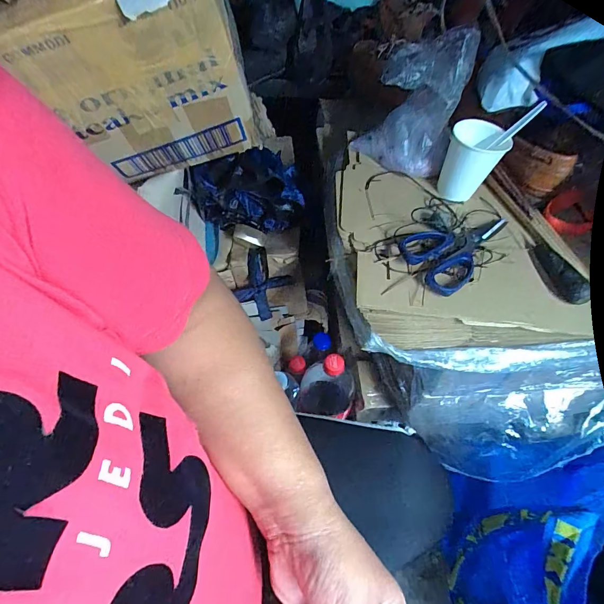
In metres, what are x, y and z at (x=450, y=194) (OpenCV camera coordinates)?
(0.207, -0.151, 0.523)

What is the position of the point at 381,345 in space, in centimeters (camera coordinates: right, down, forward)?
(9.2, 5.1, 43.4)

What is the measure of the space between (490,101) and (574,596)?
0.57 meters

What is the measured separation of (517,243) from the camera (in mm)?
481

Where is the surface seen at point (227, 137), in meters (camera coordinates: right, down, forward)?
(-0.092, -0.201, 0.458)

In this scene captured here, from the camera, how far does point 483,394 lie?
0.49 metres

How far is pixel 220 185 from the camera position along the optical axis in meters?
0.57

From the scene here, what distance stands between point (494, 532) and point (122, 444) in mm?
488

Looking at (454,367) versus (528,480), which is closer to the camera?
(454,367)

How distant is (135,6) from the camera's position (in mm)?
299

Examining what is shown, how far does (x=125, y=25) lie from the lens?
0.31 meters

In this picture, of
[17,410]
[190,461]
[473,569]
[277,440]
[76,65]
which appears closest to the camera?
[17,410]

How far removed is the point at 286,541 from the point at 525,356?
1.133 ft

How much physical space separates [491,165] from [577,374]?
0.28 metres

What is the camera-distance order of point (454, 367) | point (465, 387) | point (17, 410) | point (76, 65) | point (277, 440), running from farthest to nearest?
point (465, 387)
point (454, 367)
point (76, 65)
point (277, 440)
point (17, 410)

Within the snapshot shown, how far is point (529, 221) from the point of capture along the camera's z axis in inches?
19.56

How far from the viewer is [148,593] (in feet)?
0.48

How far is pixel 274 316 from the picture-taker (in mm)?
683

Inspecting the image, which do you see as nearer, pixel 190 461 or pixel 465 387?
pixel 190 461

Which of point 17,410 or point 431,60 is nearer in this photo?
point 17,410

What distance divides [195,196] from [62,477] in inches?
20.02

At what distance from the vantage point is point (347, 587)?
0.728 ft

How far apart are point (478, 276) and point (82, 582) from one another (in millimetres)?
448
